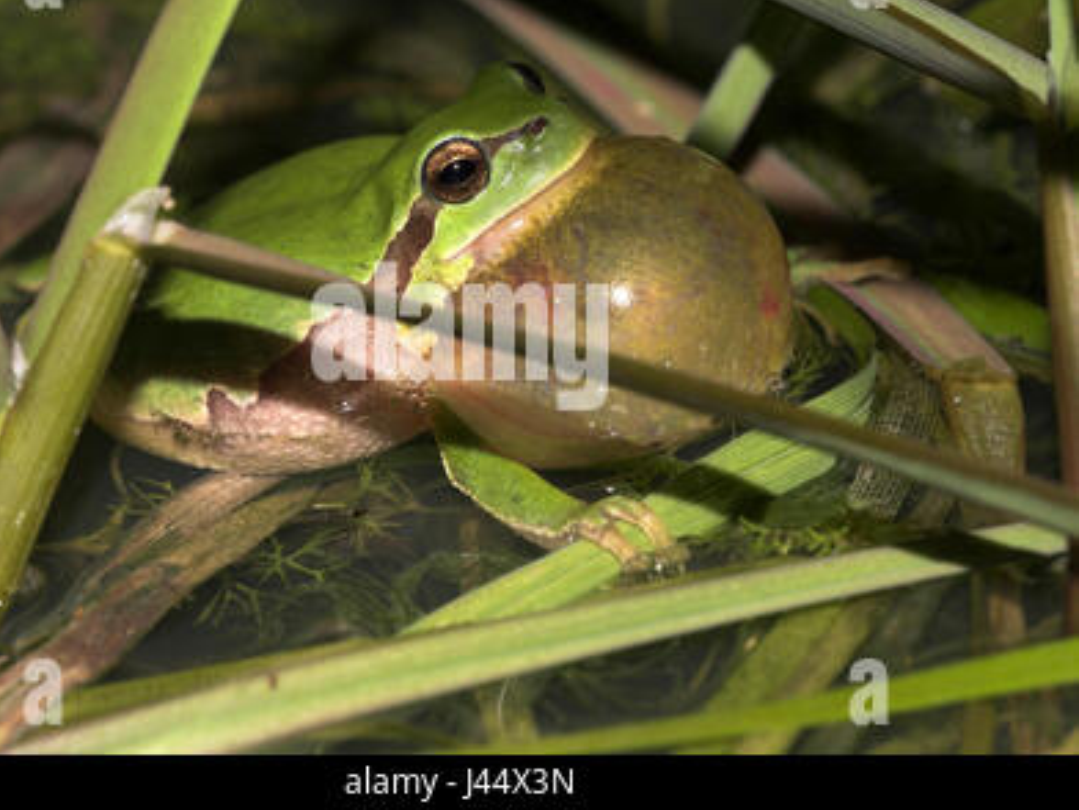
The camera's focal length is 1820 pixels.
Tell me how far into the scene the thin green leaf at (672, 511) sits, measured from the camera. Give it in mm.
127 millimeters
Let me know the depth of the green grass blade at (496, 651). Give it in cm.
10.2 centimeters
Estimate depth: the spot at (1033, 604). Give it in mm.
119 millimeters
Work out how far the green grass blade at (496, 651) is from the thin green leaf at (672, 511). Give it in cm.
2.9 centimeters
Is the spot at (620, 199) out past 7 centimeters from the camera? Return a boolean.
true
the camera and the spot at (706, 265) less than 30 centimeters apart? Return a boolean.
true
